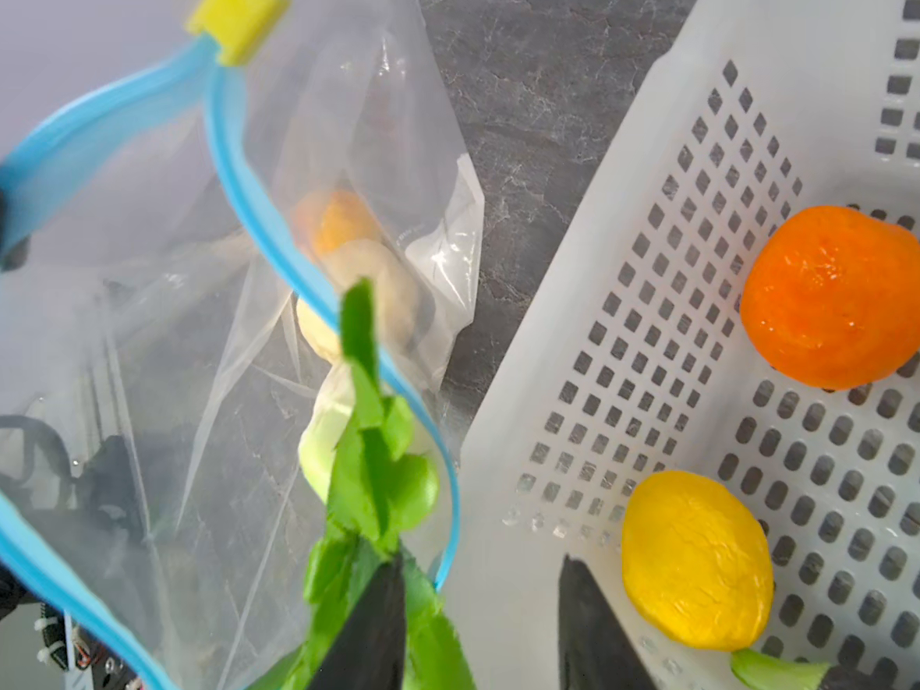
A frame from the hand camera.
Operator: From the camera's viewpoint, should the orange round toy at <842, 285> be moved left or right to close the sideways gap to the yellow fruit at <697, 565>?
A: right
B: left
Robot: B
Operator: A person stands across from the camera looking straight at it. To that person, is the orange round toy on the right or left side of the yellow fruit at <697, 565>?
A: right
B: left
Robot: B
